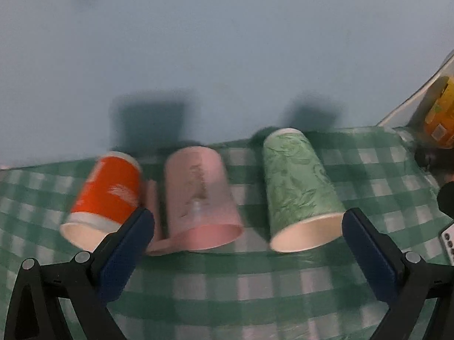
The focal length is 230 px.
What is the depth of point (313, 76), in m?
0.268
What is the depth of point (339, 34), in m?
0.225
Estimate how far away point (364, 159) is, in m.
0.333
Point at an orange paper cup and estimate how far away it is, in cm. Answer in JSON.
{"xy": [107, 199], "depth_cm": 18.8}
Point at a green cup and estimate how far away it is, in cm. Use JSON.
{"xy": [307, 210], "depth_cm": 18.8}
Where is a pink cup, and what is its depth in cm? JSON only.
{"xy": [202, 212], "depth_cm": 18.9}
